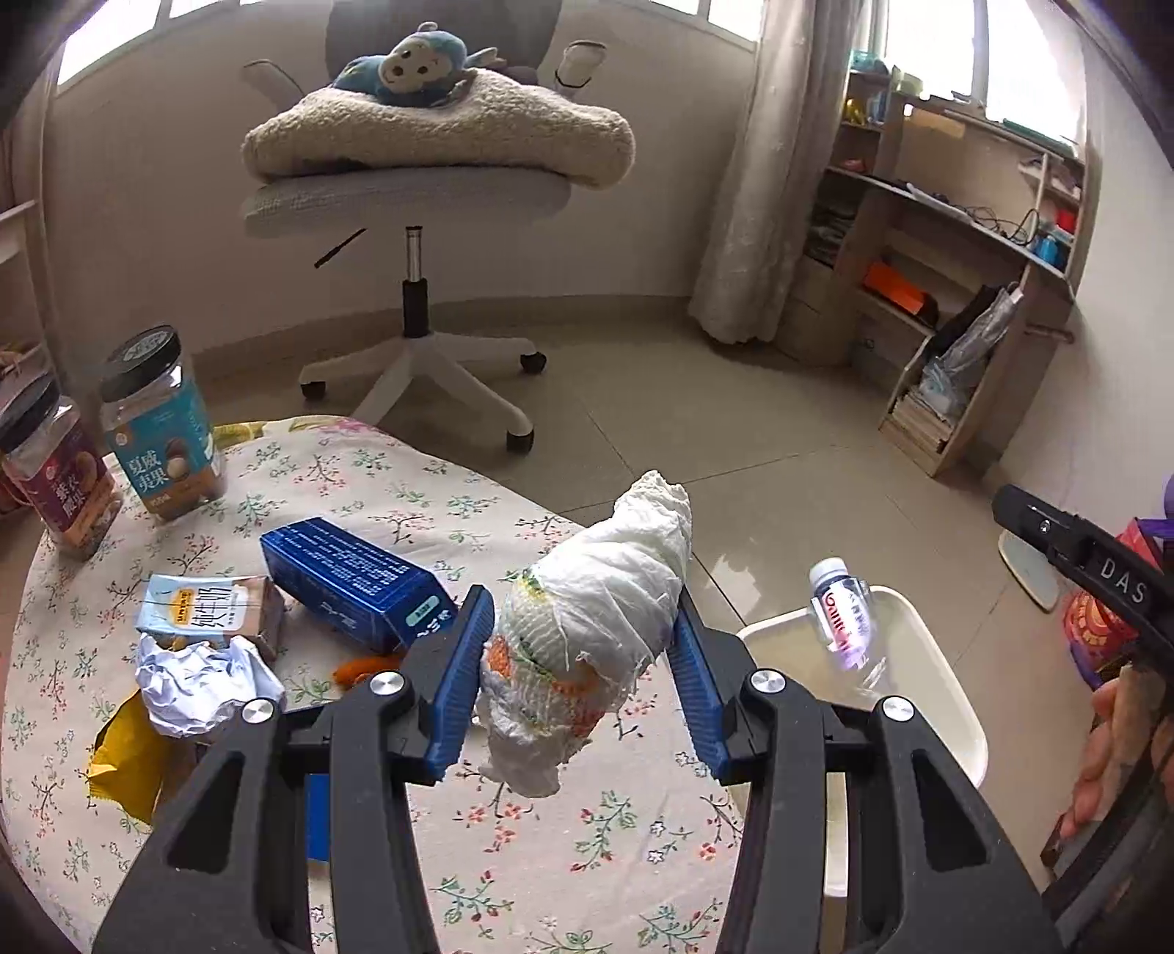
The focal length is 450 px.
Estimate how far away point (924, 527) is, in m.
0.84
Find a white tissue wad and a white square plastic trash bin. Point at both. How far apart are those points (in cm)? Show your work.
White tissue wad: pixel (585, 621), depth ~ 9.4 cm
White square plastic trash bin: pixel (789, 643), depth ~ 33.0 cm
Offset across the image ~ 20.1 cm
Depth offset = 33.0 - 9.4 = 23.6 cm
Straight-line distance = sqrt(offset across the image**2 + depth offset**2) = sqrt(20.1**2 + 23.6**2) = 31.0 cm
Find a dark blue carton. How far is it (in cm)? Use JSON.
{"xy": [385, 601], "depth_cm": 23.3}
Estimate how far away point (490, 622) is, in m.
0.11
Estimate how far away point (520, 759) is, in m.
0.09
